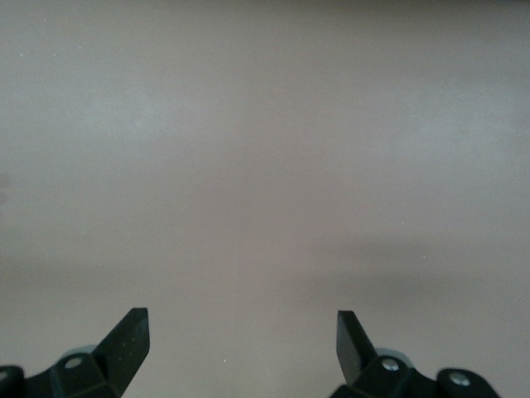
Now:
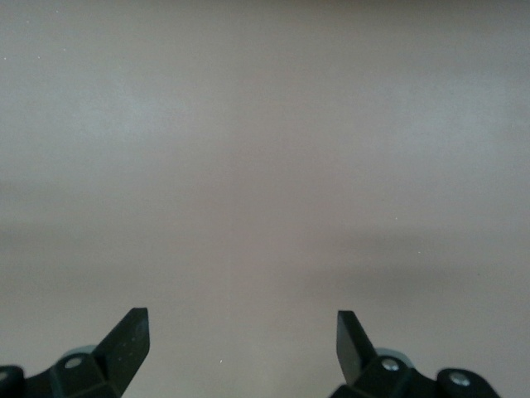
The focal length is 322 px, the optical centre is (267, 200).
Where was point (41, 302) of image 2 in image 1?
[48, 296]
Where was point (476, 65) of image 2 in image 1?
[484, 74]
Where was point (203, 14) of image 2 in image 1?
[217, 16]
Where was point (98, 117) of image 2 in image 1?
[111, 114]
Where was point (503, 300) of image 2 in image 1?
[506, 307]
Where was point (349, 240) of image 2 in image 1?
[354, 243]
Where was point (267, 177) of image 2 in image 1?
[276, 178]
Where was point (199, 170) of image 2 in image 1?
[208, 169]
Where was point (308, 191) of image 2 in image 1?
[316, 194]
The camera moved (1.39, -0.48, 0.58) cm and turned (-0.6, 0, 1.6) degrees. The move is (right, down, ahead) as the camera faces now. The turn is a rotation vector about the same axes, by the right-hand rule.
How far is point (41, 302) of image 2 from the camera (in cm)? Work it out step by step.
Match in image 1: (48, 296)
Lens distortion: small
Corrected for the turn = (48, 296) rotated by (0.6, 0, -1.6) degrees = (51, 298)
Shift in x = 51 − 41 = 10 px
Pixels from centre = 51 − 267 = -216 px
Depth = (focal length × move right − pixels from centre × move ahead) / shift = (322 × 1.39 − (-216) × 0.58) / 10 = (447.58 − (-125.28)) / 10 = 572.86 / 10 = 57.3 cm
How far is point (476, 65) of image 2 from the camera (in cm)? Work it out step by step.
Match in image 1: (484, 74)
Lens distortion: small
Corrected for the turn = (484, 74) rotated by (0.6, 0, -1.6) degrees = (481, 64)
Shift in x = 481 − 476 = 5 px, too small to triangulate
Depth ≈ 55.2 cm
